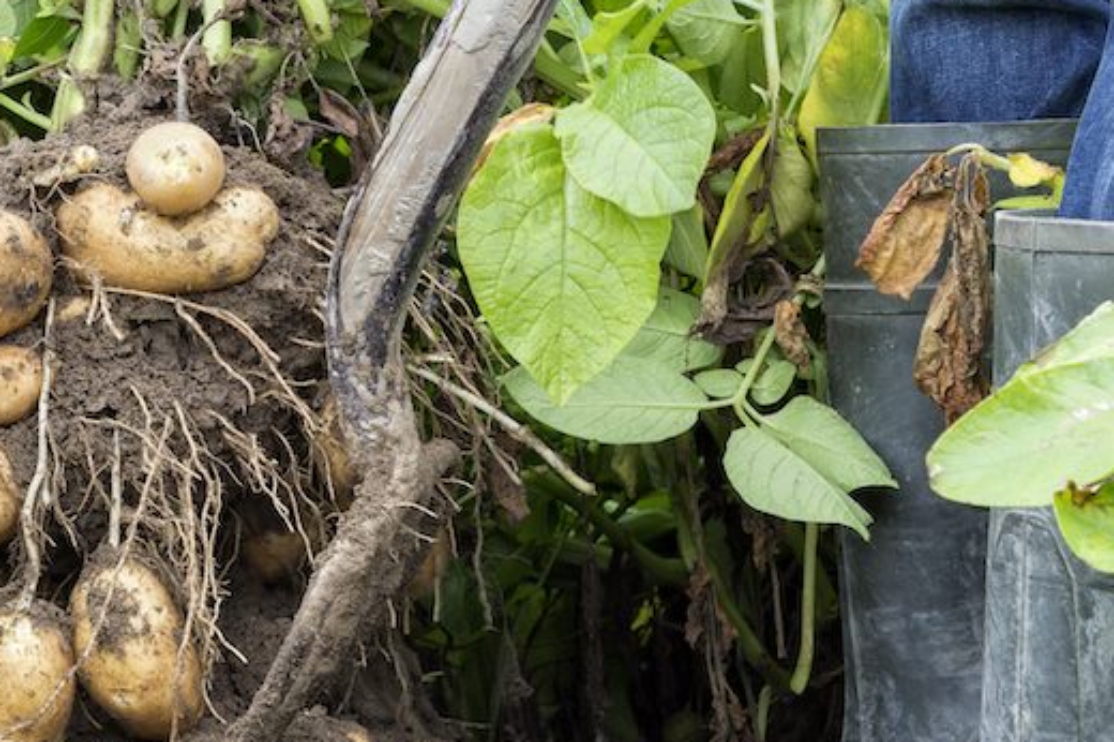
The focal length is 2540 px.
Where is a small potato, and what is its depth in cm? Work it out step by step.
Pixel: (168, 241)
Edges: (56, 236), (275, 236)
Size in pixels = 275 - 56 = 219 px
True size ≈ 8.2 cm
Depth = focal length × true size / size in pixels = 2540 × 8.2 / 219 = 95.1 cm
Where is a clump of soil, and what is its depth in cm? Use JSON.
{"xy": [99, 429], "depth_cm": 95.6}
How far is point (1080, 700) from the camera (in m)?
0.774
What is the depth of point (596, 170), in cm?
88.1
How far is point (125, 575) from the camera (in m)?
0.938
